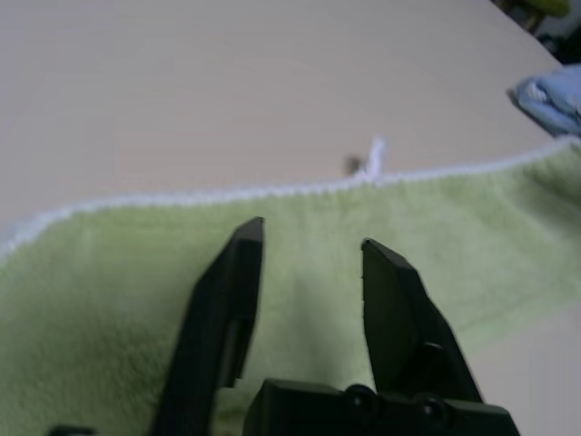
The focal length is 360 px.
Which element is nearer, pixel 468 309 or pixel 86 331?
pixel 86 331

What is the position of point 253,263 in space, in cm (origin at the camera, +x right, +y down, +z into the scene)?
(-1.0, 1.1, 9.4)

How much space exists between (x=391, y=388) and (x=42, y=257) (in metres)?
0.14

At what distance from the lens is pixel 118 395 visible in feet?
0.43

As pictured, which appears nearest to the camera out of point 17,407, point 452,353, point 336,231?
point 452,353

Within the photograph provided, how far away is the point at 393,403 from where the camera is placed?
6.2cm

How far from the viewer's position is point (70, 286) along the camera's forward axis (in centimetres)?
14.5

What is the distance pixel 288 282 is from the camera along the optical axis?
182mm

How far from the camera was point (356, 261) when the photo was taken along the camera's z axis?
0.20m

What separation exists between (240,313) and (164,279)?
0.09 m

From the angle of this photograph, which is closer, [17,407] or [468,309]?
[17,407]

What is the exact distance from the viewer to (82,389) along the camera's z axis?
0.13 meters

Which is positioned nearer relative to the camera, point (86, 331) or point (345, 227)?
point (86, 331)

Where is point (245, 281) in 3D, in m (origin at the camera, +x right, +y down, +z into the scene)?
(-0.011, 0.015, 0.088)

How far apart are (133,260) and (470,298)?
0.19 m

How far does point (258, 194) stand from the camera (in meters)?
0.20

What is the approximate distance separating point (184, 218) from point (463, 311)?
0.17 m

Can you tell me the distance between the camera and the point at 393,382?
0.290 ft

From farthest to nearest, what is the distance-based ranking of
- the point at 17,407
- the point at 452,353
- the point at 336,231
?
the point at 336,231 → the point at 17,407 → the point at 452,353

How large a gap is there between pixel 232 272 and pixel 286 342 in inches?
3.53

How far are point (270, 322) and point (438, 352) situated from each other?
0.10 meters

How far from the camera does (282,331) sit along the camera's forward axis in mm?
168

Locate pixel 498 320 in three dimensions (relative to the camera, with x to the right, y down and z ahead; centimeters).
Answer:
(12.5, 6.0, 21.3)
